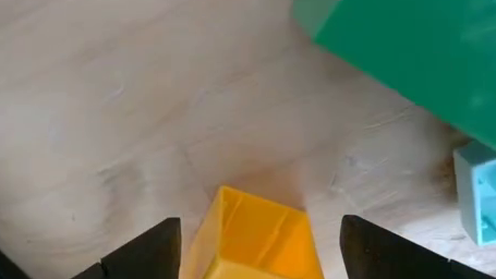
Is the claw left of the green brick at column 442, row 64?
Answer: Yes.
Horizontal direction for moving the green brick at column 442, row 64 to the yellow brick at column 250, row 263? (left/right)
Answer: Left.
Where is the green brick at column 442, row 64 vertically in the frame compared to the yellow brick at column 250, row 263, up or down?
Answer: Up.
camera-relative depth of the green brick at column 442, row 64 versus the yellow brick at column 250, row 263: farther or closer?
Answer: Closer.
